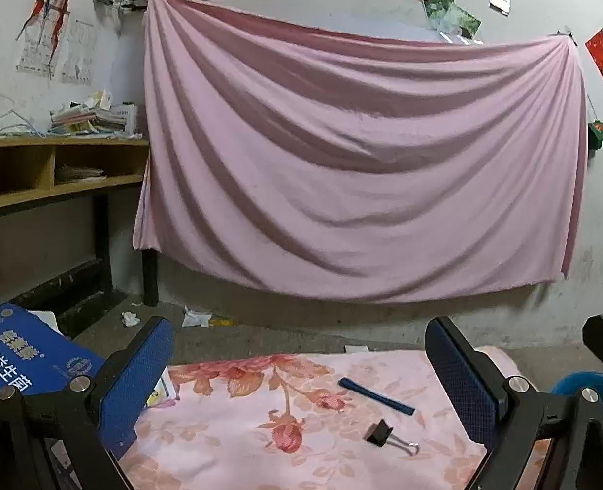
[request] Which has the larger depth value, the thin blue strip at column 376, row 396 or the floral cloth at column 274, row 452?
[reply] thin blue strip
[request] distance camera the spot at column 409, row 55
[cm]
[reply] 82.6
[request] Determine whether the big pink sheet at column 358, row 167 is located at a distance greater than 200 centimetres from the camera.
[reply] No
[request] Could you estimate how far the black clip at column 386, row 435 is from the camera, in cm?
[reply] 20.7
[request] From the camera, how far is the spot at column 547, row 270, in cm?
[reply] 91.2
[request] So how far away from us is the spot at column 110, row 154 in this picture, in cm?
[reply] 85.9
